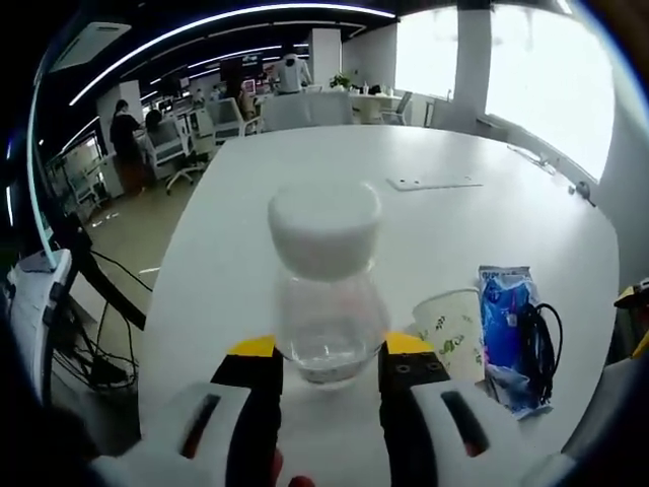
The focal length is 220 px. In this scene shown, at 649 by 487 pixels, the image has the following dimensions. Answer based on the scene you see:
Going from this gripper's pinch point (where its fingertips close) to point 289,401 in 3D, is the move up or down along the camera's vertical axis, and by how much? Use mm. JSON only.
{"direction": "down", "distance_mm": 90}

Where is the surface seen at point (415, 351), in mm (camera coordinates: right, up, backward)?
(40, -51, -86)

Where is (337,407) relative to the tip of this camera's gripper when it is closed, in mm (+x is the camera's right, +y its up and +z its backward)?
(8, -93, -21)

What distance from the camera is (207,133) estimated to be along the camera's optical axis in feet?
12.86

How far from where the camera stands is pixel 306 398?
15.2 centimetres

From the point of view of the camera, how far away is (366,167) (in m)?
0.49

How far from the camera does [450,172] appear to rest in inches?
19.55

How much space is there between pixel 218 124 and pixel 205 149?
1.67m

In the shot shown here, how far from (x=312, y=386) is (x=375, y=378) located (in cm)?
5.7

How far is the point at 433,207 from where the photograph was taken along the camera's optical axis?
368mm

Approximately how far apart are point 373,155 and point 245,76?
294.3 cm

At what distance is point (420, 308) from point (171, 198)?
107.89 inches

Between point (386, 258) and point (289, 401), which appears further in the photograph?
point (386, 258)

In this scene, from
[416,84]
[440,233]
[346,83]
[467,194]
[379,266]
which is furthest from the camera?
[416,84]

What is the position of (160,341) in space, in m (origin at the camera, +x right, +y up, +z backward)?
(-0.204, -0.118, -0.174)

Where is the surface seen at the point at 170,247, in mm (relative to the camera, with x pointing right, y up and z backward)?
(-276, -8, -293)

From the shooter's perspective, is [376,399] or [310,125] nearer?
[376,399]

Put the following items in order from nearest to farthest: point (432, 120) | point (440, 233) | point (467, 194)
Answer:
point (440, 233), point (467, 194), point (432, 120)

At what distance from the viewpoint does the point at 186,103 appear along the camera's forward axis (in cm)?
205.7

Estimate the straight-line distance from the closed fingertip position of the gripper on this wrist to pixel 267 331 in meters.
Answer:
0.11

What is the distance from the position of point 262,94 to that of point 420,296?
3354 millimetres

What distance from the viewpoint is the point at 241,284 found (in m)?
0.24

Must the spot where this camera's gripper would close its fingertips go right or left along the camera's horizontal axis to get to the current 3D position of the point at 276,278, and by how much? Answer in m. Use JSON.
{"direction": "left", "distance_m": 0.064}

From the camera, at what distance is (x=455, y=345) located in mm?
128

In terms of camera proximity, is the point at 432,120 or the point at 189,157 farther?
the point at 189,157

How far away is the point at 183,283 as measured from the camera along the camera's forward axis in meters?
0.24

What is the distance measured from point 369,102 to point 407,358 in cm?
408.4
